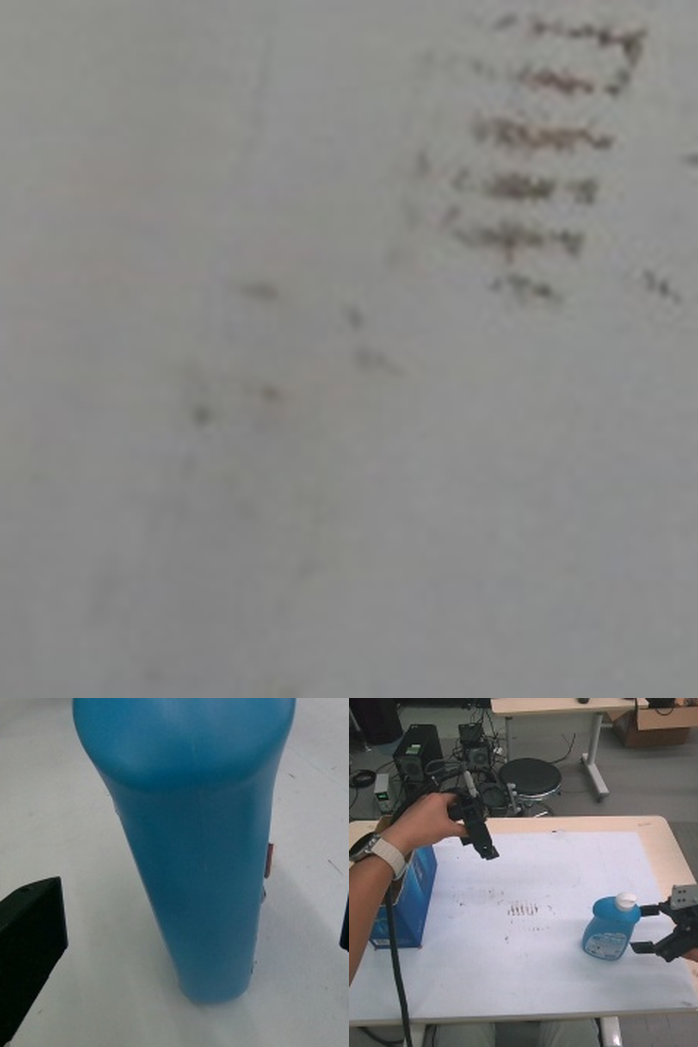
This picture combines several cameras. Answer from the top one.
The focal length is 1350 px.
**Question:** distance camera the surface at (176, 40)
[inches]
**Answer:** Approximately 12.4 in.

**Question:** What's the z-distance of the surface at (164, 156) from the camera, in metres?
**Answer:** Depth: 0.316 m.

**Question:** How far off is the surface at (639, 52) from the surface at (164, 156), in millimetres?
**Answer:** Straight line: 105 mm.

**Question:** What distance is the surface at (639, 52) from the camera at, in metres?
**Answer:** About 0.308 m from the camera.

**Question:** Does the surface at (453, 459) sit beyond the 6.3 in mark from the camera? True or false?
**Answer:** true

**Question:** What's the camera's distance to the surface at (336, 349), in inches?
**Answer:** Around 12.4 in.

